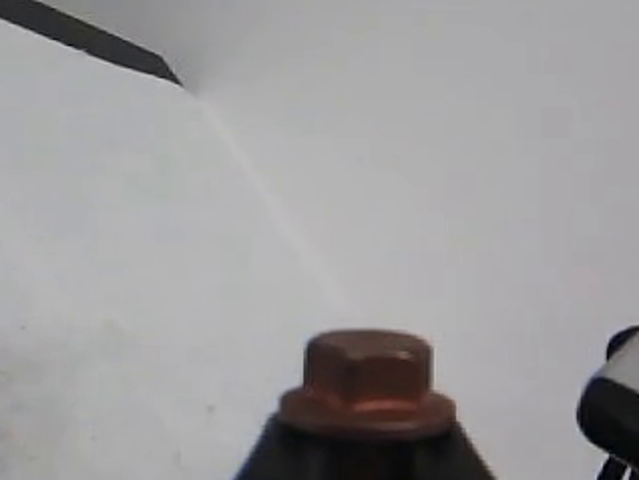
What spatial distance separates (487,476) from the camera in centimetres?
10.0

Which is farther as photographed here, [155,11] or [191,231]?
[155,11]

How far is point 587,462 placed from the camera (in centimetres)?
72.5

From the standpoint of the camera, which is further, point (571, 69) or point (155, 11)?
point (155, 11)

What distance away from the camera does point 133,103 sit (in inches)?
31.72

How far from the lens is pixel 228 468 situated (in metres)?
0.53

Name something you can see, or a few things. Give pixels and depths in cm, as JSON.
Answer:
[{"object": "bolt", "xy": [366, 372], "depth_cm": 10.8}]

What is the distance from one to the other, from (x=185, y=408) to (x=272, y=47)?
1.323 ft

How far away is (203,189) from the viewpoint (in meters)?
0.79

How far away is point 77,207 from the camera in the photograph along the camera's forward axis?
1.987ft

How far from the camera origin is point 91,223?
60.5 centimetres

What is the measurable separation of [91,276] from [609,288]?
0.37 m

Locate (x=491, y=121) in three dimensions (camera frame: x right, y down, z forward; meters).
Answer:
(0.131, -0.091, 0.752)

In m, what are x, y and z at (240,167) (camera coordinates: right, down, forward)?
(-0.070, -0.064, 0.879)

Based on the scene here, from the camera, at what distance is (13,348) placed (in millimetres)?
462

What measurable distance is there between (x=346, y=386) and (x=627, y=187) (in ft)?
2.08

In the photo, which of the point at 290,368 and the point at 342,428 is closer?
the point at 342,428

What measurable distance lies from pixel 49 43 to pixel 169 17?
0.554ft
